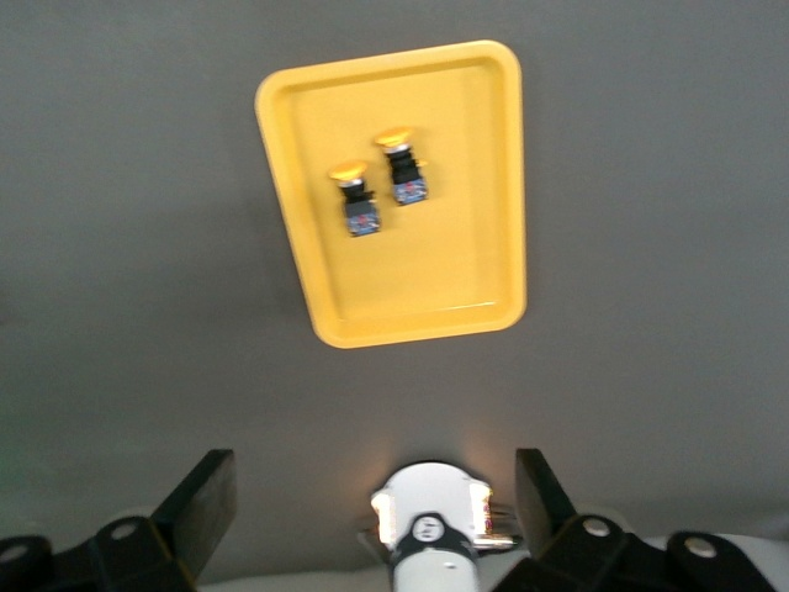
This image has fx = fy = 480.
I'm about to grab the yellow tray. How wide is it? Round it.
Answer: 0.27 metres
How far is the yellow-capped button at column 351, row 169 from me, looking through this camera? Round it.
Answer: 0.52 metres
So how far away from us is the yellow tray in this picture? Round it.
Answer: 0.60 metres
